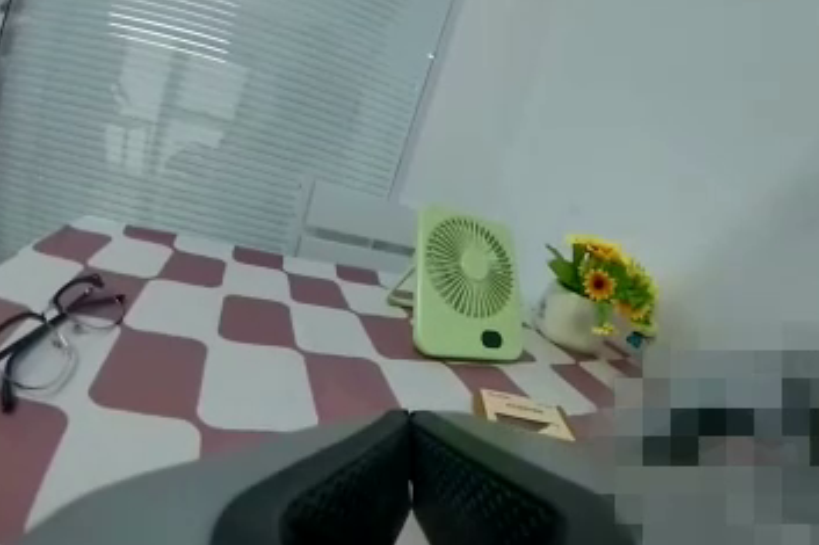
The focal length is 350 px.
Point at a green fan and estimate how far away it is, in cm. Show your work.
Location: (465, 279)
Edges: (468, 216), (468, 358)
Span in pixels = 358 − 216 = 142 px
Physical span ≈ 15.3 cm
Distance = focal length × physical span / span in pixels = 350 × 15.3 / 142 = 37.7 cm
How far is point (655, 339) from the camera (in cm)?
47.2
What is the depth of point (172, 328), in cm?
23.1
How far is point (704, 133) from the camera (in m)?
0.454
